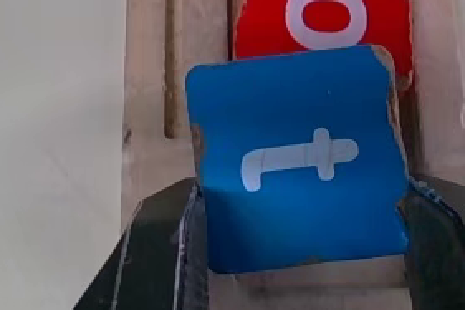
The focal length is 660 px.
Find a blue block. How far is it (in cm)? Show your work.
Position in the image: (303, 169)
Edges: (287, 54), (311, 260)
Size in pixels = sqrt((311 - 287)**2 + (260 - 54)**2) = 207 px
Actual size ~ 3.0 cm
Distance = focal length * actual size / size in pixels = 660 * 3.0 / 207 = 9.6 cm
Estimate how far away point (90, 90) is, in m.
0.12
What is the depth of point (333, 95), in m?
0.10
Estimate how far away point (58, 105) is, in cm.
11.7
